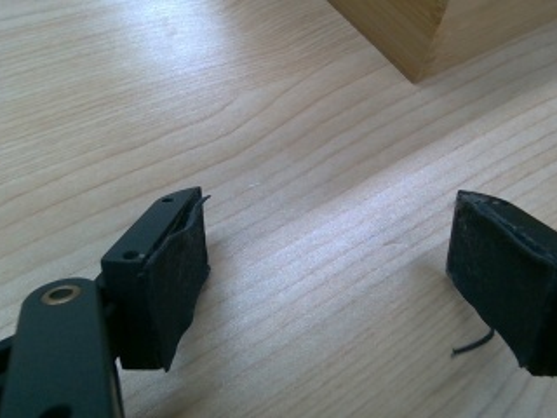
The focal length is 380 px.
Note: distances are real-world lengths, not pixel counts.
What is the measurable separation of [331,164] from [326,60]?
4.8cm

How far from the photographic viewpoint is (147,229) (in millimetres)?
75

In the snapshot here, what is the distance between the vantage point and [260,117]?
131 millimetres

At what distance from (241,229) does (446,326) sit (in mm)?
63

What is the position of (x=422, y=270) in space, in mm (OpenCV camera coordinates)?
(41, 18, 106)

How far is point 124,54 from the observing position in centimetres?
14.5

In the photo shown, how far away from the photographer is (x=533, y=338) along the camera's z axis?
0.07m

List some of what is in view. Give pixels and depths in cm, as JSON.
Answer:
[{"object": "box", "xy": [408, 33], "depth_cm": 13.1}]

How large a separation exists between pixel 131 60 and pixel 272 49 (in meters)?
0.05

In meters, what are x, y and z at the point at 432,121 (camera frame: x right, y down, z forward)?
(0.054, -0.031, 0.131)

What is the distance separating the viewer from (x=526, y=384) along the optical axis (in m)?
0.09

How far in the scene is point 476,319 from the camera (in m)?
0.10

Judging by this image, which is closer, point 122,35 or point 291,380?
point 291,380

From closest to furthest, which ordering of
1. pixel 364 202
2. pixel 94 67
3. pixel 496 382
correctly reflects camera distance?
pixel 496 382 → pixel 364 202 → pixel 94 67

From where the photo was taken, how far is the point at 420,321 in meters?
0.10

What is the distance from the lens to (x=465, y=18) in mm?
122

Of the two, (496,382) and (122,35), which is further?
(122,35)

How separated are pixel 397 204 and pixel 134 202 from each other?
80 mm
